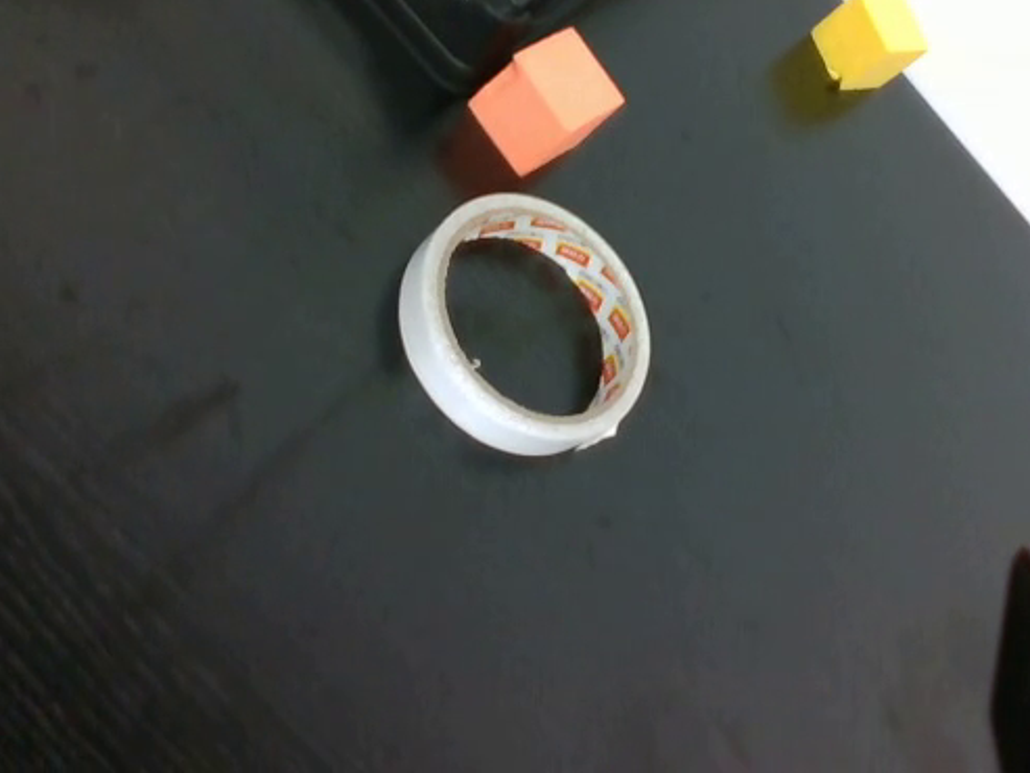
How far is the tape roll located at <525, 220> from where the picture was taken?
That's 48.6 centimetres.

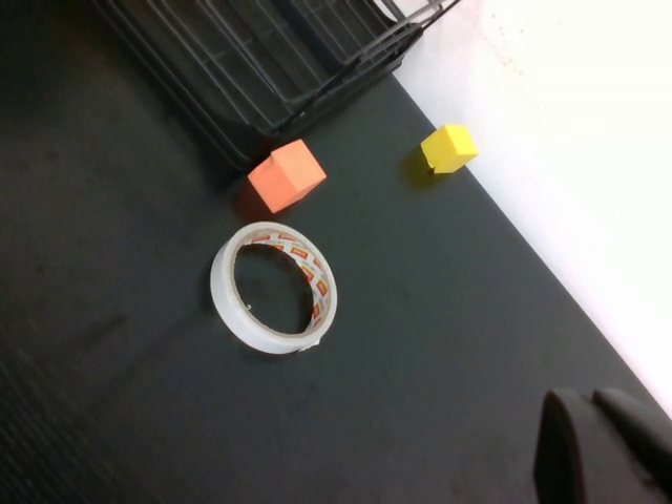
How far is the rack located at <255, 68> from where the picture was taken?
That's 55.2 centimetres.

